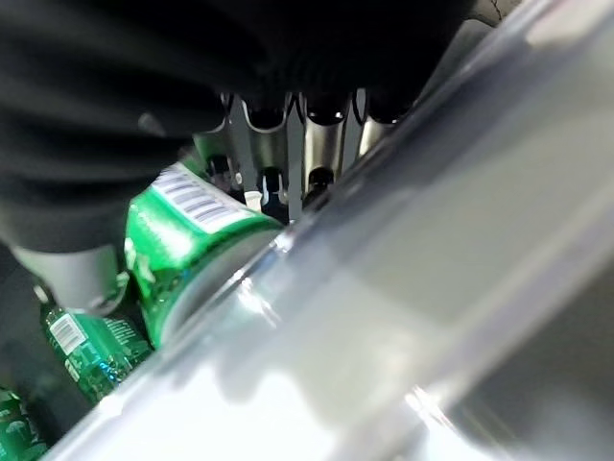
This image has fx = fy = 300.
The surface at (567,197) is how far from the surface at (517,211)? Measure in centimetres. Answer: About 1.5 centimetres
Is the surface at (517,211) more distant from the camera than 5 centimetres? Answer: Yes
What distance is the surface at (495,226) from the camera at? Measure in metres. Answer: About 0.092 metres
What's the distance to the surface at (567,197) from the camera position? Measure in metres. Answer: About 0.091 metres
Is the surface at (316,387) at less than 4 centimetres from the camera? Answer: No
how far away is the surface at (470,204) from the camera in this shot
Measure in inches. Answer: About 3.7 inches
